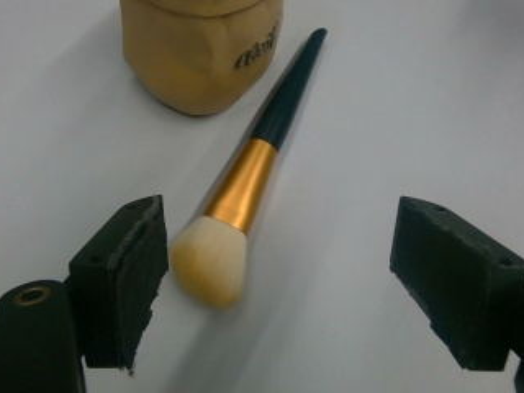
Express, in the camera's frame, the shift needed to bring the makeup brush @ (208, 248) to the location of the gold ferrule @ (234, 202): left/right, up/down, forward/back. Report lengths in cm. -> 1.0 centimeters right, then 1.8 centimeters up, then 1.5 centimeters forward
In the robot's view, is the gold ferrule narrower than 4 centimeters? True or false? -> true
